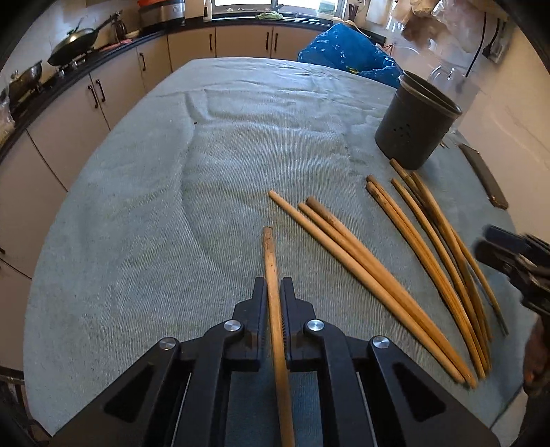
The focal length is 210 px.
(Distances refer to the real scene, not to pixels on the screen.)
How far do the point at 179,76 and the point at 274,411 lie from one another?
48.1 centimetres

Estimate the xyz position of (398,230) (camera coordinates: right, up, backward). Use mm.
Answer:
(109, -1, -161)

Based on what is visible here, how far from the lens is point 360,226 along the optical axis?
15.9 cm

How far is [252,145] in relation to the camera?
0.20 meters

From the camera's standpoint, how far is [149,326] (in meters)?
0.11

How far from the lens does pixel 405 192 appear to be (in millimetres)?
179

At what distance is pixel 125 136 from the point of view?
0.20 m

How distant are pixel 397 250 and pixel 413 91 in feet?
0.51

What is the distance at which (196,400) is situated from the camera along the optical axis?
0.04m

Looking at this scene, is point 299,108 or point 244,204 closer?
point 244,204

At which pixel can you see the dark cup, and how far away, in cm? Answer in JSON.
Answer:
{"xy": [414, 120], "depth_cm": 16.0}

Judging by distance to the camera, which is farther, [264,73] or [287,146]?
[264,73]

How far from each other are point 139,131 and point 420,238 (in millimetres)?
322

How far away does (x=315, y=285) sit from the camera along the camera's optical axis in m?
0.13

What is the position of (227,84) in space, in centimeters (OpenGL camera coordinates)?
(-7.3, 23.0, -27.3)

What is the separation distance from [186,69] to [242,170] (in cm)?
34.8

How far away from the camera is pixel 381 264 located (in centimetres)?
13.7

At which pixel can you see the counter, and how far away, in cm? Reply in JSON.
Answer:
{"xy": [138, 193], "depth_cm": 15.5}

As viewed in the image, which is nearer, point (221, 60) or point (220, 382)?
point (220, 382)
